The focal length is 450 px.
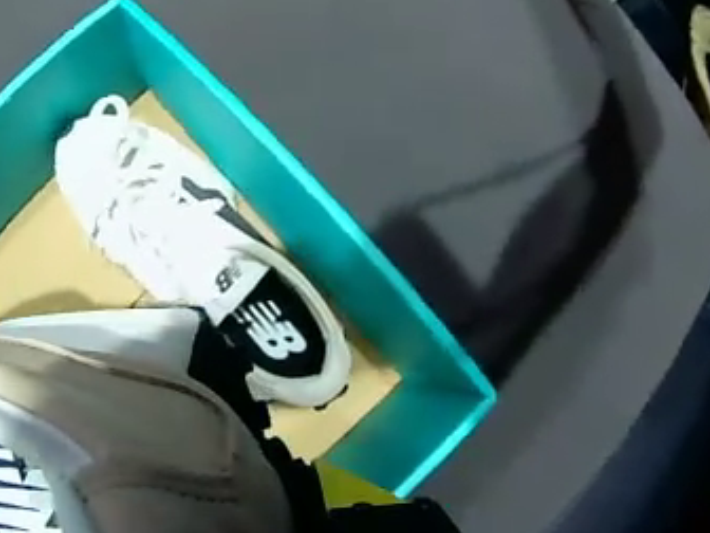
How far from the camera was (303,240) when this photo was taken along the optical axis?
12.85 inches

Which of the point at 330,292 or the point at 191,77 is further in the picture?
the point at 330,292

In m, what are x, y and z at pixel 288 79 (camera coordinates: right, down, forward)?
(-0.059, -0.179, 0.398)

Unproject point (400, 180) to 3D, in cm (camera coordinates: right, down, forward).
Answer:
(4.3, -8.0, 41.3)

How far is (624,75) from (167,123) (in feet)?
1.92

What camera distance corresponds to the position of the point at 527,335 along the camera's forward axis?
0.43m

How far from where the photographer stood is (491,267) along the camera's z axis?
42.7 centimetres

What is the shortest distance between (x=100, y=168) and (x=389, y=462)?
11.44 inches

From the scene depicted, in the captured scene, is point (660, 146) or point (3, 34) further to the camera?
point (660, 146)

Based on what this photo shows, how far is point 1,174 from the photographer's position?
26.5 cm

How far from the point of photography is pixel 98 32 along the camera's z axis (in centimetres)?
24.3

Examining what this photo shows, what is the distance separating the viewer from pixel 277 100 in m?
0.39

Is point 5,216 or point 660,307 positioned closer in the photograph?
point 5,216

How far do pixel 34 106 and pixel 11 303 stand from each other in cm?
18.6

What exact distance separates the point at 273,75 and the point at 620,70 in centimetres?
47.3

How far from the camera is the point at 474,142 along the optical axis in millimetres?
434

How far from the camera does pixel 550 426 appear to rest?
1.419 feet
